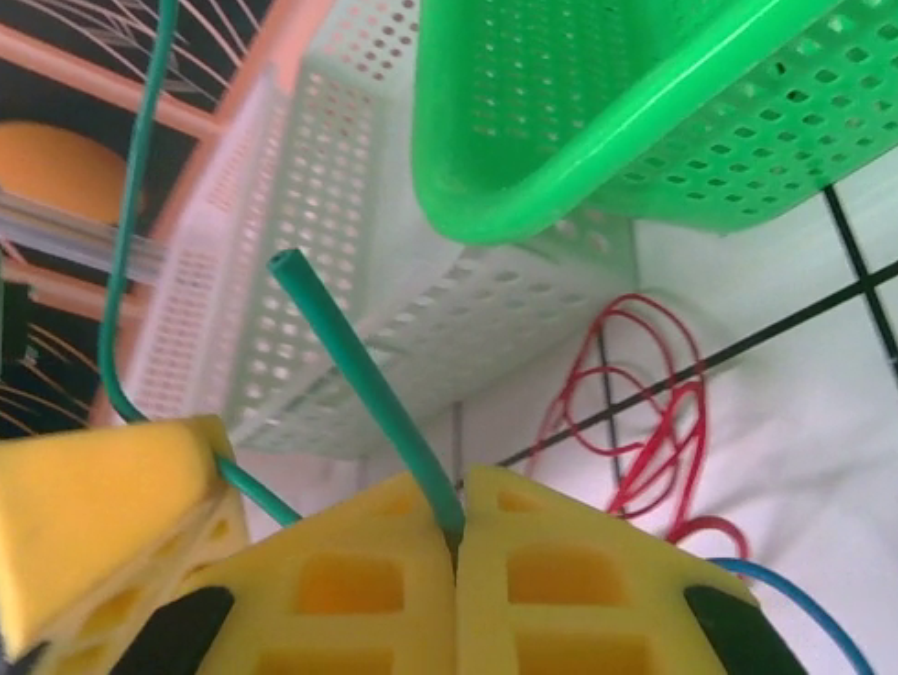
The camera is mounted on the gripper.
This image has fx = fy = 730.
The remaining forward travel before the fingers are even with the bright green basket near column 700, row 0 is 236 millimetres.
Aiming the tool tip at the bright green basket near column 700, row 0 without moving forward requires 102 millimetres to the right and 30 millimetres up.
The side of the gripper that the white basket near column 308, row 171 is on is the left.
